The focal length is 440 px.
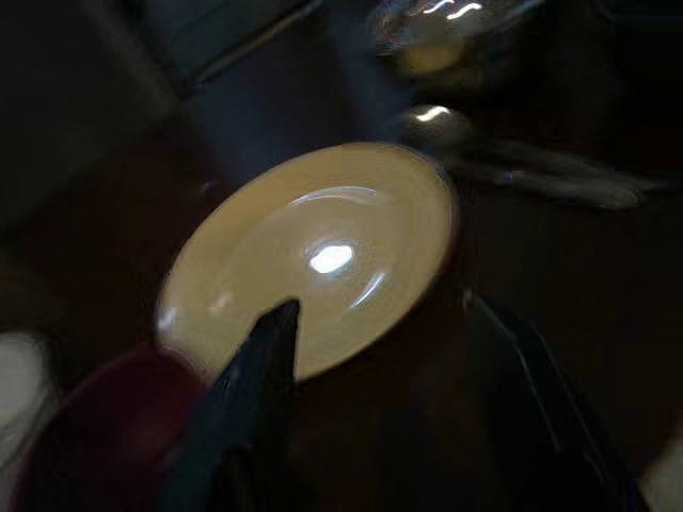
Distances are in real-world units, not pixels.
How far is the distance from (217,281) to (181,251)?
50 millimetres

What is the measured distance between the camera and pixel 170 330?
0.925 ft

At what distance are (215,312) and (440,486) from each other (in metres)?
0.174

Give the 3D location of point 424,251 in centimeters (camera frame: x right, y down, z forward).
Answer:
(4.6, -0.2, 25.2)

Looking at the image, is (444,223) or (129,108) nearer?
(444,223)

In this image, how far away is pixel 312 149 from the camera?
1.243 ft

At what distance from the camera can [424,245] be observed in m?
0.254

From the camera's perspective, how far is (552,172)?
27.3cm

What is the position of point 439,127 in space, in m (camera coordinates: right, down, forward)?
(0.071, -0.095, 0.325)

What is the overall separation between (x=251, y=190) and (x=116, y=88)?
0.796 meters

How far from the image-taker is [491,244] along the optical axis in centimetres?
25.2

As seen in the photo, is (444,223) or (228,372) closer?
(228,372)

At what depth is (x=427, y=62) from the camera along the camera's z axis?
32.5cm

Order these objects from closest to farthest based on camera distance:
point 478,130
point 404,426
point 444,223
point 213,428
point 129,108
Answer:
point 213,428, point 404,426, point 444,223, point 478,130, point 129,108

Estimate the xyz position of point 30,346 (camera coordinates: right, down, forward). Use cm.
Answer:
(-23.9, 7.0, 32.6)

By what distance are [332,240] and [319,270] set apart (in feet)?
0.081

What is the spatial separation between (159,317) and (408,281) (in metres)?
0.174

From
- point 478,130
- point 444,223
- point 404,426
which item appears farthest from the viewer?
point 478,130

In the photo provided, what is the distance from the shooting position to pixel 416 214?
27.0 cm

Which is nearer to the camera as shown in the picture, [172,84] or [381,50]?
[381,50]

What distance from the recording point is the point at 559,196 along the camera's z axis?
25.8 cm

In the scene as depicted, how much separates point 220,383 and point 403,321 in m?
0.167

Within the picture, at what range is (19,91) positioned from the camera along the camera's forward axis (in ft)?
2.831
